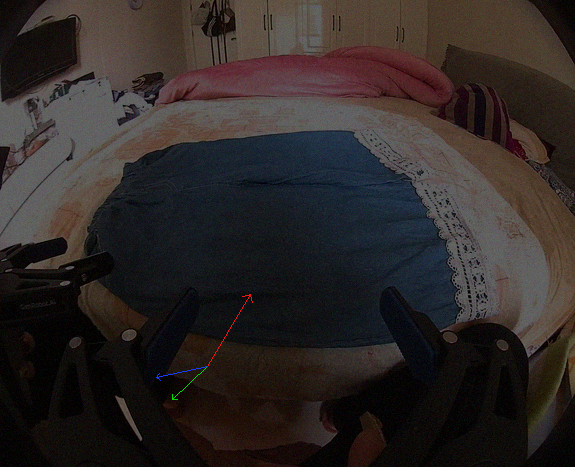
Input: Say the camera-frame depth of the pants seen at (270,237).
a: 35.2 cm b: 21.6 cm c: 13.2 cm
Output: b: 21.6 cm
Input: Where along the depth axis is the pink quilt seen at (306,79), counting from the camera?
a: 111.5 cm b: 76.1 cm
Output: b: 76.1 cm
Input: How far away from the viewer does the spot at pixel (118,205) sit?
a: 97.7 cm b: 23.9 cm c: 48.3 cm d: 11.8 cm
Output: b: 23.9 cm
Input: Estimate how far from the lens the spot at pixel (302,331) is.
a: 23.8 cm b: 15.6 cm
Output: b: 15.6 cm
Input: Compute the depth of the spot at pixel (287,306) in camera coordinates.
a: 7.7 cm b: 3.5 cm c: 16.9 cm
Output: c: 16.9 cm
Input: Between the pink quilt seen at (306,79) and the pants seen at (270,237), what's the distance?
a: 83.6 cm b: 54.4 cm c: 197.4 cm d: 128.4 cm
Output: a: 83.6 cm
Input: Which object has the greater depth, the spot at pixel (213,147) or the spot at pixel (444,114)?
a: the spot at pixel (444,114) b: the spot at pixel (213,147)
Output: a: the spot at pixel (444,114)
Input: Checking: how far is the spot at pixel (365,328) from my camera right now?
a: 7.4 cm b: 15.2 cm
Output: b: 15.2 cm
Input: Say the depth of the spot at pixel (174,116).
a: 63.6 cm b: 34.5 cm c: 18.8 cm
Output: a: 63.6 cm
